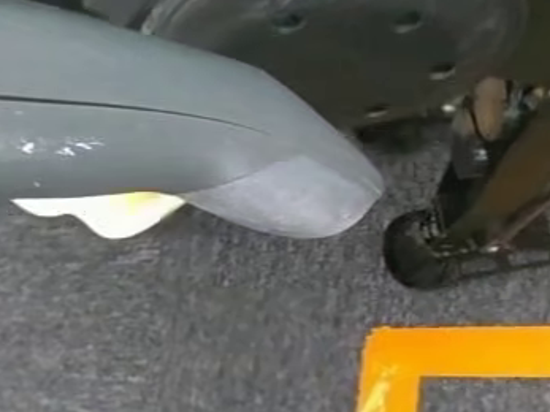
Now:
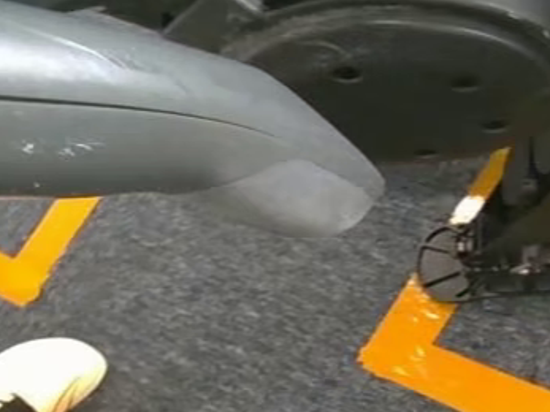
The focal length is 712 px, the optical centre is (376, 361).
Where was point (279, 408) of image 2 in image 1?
out of view
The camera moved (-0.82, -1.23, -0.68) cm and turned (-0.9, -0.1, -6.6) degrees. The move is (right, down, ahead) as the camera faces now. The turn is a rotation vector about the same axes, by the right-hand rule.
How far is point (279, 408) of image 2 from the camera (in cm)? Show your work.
In image 1: out of view, so can't triangulate
Depth ≈ 50.4 cm
